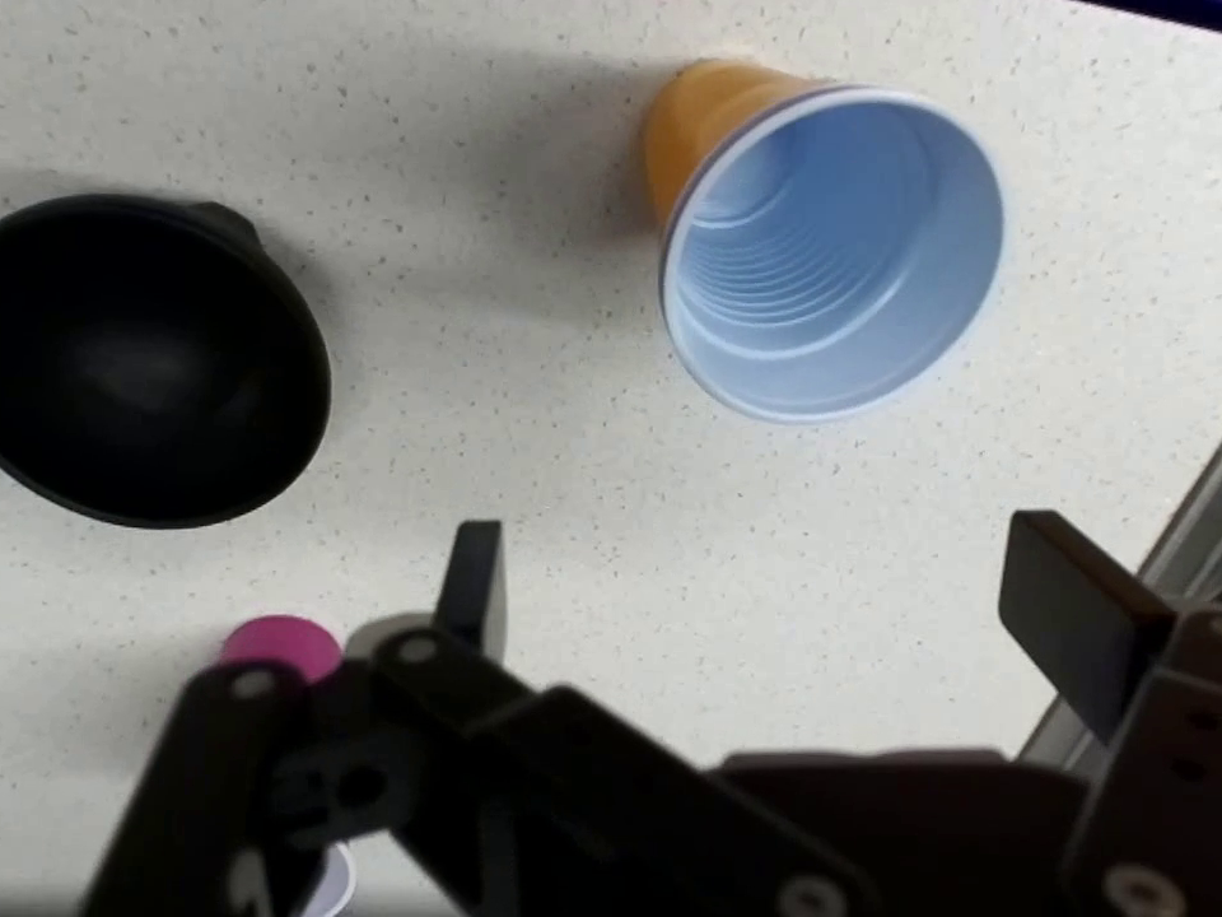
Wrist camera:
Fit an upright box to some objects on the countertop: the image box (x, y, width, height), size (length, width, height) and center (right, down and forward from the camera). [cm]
- orange plastic cup: [643, 61, 361, 362], [9.2, 8.7, 13.2], [4.9, -8.2, 29.1] cm

